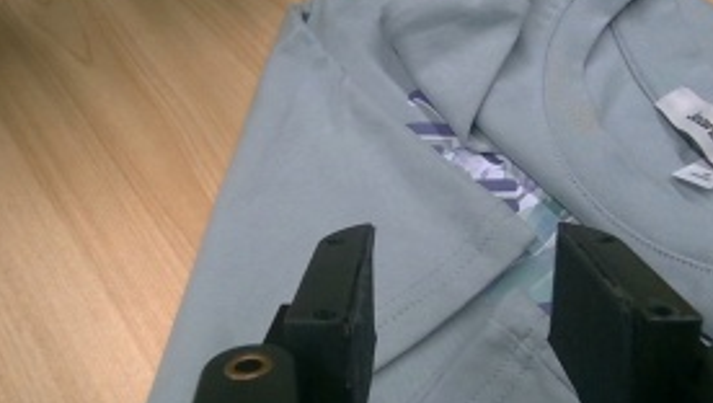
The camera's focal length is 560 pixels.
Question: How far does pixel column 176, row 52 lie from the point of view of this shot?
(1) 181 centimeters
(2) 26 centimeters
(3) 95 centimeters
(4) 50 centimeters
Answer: (2)

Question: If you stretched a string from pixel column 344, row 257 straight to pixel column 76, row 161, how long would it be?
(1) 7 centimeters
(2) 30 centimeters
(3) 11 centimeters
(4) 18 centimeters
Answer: (4)

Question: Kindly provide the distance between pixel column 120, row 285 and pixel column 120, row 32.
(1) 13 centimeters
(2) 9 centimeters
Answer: (1)

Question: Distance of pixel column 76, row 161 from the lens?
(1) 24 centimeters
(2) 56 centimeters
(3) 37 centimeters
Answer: (1)

